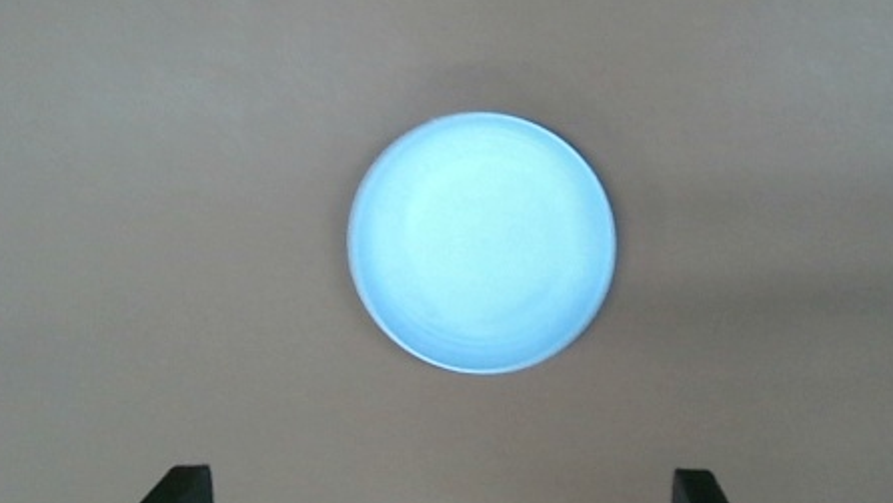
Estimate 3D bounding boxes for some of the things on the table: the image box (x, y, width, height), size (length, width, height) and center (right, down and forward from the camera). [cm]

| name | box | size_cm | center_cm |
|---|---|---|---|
| light blue plate | [348, 112, 269, 263] | [19.8, 19.6, 2.0] | [2.8, -0.6, 60.5] |

